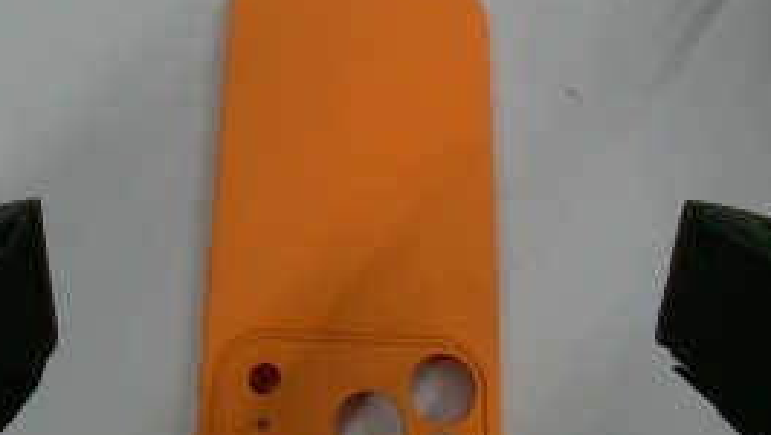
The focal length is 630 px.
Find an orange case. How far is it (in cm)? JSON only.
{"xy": [352, 247], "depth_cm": 16.4}
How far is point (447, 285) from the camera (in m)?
0.16
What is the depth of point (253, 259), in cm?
16.1
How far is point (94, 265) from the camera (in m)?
0.17
